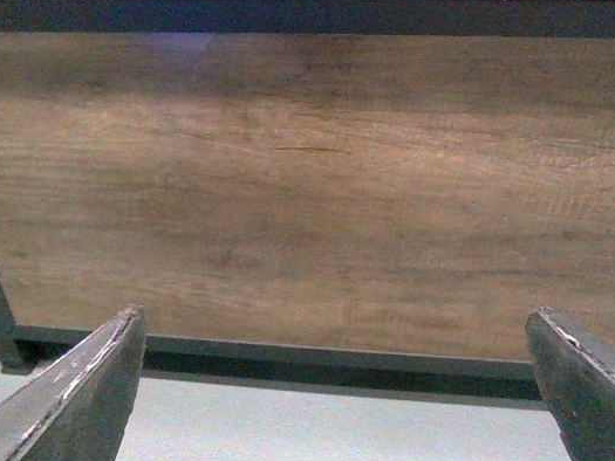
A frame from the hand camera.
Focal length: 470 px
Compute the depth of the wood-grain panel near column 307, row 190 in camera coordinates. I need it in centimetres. approx. 48.4 centimetres
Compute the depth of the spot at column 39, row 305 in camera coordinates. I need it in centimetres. approx. 60.6 centimetres
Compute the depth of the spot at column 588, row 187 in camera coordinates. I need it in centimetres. approx. 46.1 centimetres
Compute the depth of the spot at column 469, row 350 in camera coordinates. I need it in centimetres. approx. 59.9 centimetres
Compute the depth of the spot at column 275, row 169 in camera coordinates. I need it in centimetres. approx. 47.3 centimetres
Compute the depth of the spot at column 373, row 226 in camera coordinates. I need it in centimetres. approx. 50.3 centimetres
